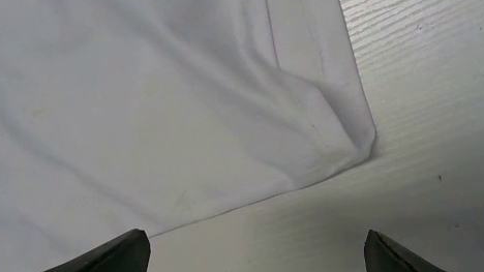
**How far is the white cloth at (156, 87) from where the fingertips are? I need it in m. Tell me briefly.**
That's about 0.142 metres.

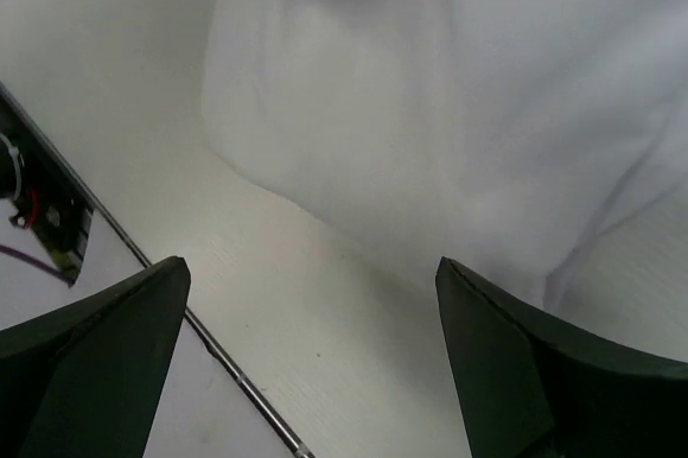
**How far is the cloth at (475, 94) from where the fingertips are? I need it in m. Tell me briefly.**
That's about 0.105 metres.

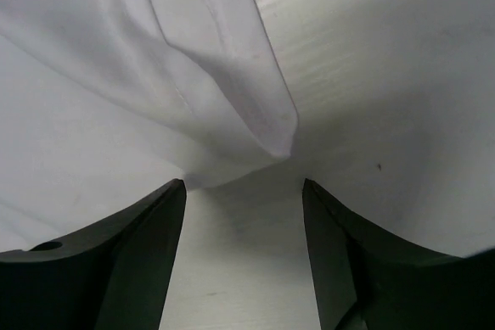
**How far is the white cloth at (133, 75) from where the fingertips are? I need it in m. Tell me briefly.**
That's about 0.068 metres.

